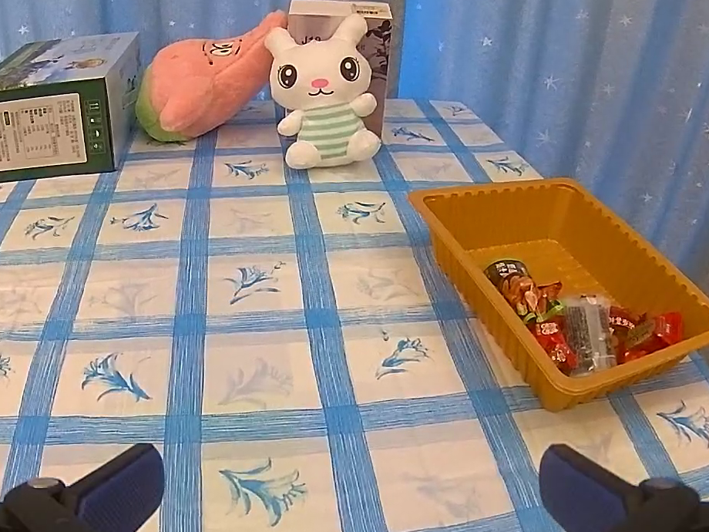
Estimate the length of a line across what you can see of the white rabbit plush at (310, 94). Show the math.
True size ≈ 11.7 cm
Edges: (274, 100), (369, 87)
Apparent size = √((369 - 274)² + (100 - 87)²) = 96 px
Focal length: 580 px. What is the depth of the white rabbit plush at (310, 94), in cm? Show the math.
Distance from the camera = focal length × true size / apparent size = 580 × 11.7 / 96 = 70.7 cm
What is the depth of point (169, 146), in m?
0.735
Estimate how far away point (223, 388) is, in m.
0.435
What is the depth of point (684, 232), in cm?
109.3
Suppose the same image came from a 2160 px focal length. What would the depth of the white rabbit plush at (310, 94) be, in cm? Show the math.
Distance from the camera = focal length × true size / apparent size = 2160 × 11.7 / 96 = 263.2 cm
